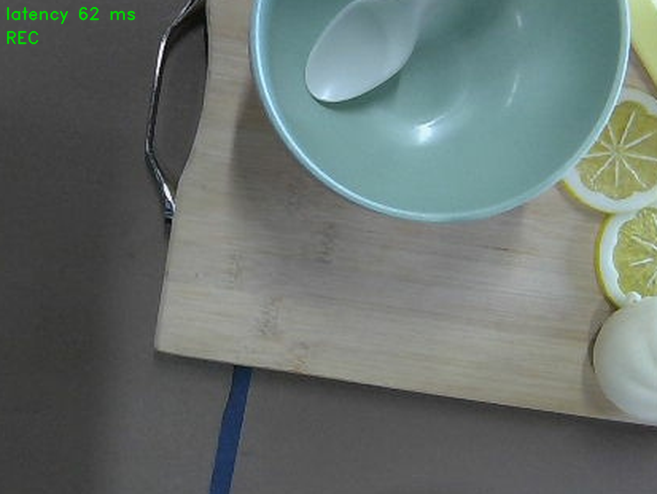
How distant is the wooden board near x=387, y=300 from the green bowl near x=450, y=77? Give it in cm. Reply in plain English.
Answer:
Straight-line distance, the green bowl near x=450, y=77 to the wooden board near x=387, y=300: 10.5 cm.
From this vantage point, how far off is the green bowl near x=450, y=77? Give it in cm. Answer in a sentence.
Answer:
Relative to the camera, the green bowl near x=450, y=77 sits at a depth of 32.1 cm.
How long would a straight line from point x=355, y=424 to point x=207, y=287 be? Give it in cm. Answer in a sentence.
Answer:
The direct distance between point x=355, y=424 and point x=207, y=287 works out to 9.9 cm.
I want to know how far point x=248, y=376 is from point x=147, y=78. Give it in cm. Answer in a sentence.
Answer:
In the real scene, point x=248, y=376 and point x=147, y=78 are separated by 14.9 cm, point to point.
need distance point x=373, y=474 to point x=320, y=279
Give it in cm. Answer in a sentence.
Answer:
In the real scene, point x=373, y=474 and point x=320, y=279 are separated by 10.1 cm, point to point.
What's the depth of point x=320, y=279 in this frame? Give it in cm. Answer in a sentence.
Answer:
The camera's distance to point x=320, y=279 comes out to 34.3 cm.
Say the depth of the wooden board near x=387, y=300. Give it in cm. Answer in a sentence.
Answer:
From the lens, the wooden board near x=387, y=300 is about 34.9 cm away.
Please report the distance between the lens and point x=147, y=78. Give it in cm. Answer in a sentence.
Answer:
Seen from the camera, point x=147, y=78 lies at a depth of 33.3 cm.
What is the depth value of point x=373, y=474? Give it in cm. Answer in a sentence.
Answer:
Point x=373, y=474 has a depth from the camera of 36.6 cm.
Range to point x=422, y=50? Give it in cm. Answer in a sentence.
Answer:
By my estimate, point x=422, y=50 is 31.9 cm from the camera.
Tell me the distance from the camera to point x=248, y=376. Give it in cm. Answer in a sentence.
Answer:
In this image, the depth of point x=248, y=376 is roughly 35.3 cm.
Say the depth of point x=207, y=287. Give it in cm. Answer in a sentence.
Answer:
The camera sees point x=207, y=287 at a depth of 33.5 cm.
